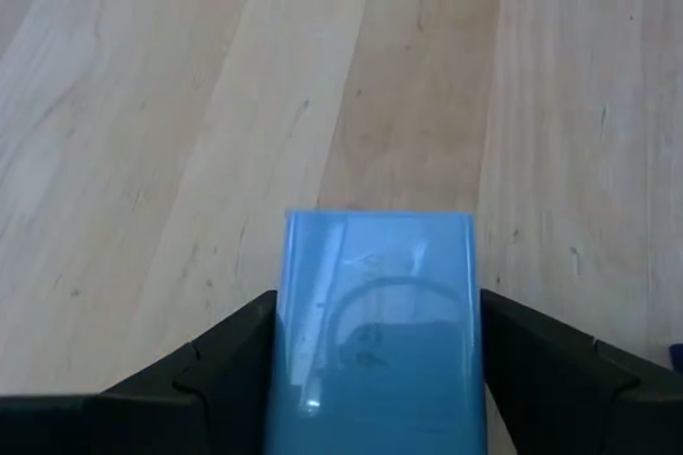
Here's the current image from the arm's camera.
Input: Tell the distance of the fingers tips to the light-blue block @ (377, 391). [millimetres] Answer in JSON.
Output: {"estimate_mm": 29}
